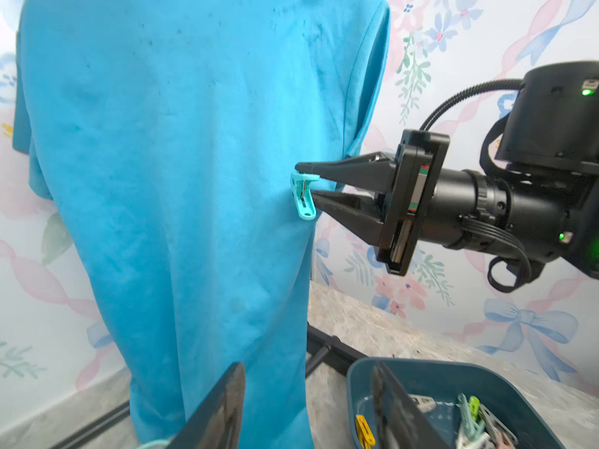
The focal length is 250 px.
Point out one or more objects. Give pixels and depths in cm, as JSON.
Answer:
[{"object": "small teal plastic spring clothespin", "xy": [303, 194], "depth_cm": 20.0}]

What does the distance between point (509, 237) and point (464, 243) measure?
27 mm

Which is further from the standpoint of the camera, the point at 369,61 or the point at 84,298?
the point at 84,298

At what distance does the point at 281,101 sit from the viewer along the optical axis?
252 mm

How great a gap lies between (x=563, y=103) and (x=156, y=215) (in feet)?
1.325

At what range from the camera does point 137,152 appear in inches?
12.52

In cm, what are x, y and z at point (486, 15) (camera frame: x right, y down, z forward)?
(35.0, -36.5, 46.1)

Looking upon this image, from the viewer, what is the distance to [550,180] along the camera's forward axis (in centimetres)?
16.9

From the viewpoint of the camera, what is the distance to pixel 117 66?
291 millimetres

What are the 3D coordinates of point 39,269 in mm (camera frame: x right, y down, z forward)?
(-400, 66, 400)

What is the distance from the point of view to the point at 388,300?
70.3cm

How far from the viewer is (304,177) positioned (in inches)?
7.65

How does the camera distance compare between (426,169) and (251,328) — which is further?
(251,328)

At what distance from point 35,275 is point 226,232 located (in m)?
0.368

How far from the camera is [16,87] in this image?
33.2 cm

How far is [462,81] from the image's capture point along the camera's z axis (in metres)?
0.501

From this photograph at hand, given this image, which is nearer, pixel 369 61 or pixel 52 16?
pixel 369 61

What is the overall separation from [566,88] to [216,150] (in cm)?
27.8
